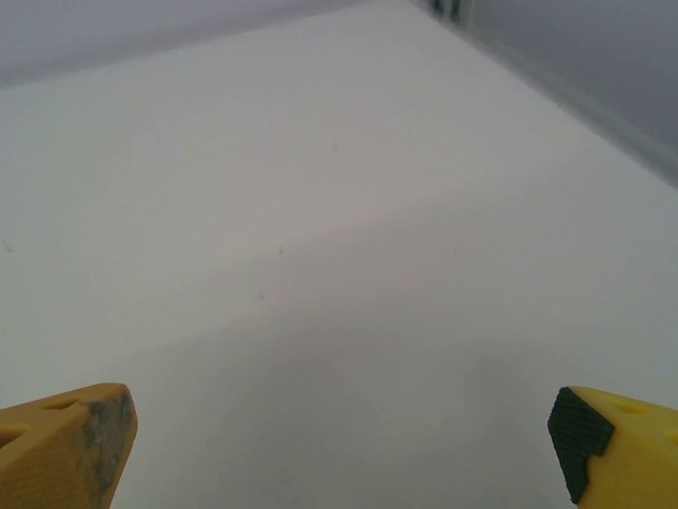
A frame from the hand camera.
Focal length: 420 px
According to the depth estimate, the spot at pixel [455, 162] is 25 centimetres from the camera.
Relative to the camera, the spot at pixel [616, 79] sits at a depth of 30 centimetres.
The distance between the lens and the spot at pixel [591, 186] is 23 centimetres.
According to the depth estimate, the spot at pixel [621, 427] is 7 centimetres from the camera.
